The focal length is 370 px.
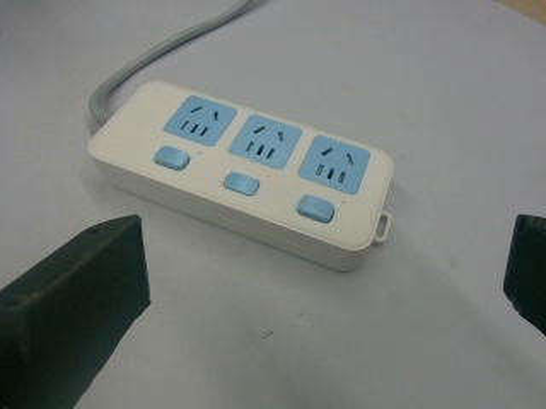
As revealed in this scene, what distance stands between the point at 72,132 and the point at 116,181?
67mm

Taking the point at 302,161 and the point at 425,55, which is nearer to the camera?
the point at 302,161

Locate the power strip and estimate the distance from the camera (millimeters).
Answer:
(243,167), 202 millimeters

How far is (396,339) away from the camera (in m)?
0.18

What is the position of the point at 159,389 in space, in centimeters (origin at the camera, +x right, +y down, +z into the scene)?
(-5.1, 8.4, 16.9)

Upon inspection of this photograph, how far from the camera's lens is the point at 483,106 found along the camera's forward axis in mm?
274

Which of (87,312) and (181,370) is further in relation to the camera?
(181,370)

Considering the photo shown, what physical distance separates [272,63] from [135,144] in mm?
140

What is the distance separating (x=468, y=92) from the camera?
28.3 centimetres

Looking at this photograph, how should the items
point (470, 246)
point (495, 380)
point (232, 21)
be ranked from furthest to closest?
point (232, 21)
point (470, 246)
point (495, 380)

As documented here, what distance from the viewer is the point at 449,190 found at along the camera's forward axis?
231 mm

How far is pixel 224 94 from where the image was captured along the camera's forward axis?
27.7 centimetres

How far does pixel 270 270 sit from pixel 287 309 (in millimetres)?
23

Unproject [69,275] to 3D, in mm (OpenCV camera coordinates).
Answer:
(-36, 12, 67)

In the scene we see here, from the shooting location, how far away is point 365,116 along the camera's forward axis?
10.49 inches

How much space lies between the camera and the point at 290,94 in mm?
278

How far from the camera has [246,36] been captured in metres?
0.32

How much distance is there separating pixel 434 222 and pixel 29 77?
0.30 meters
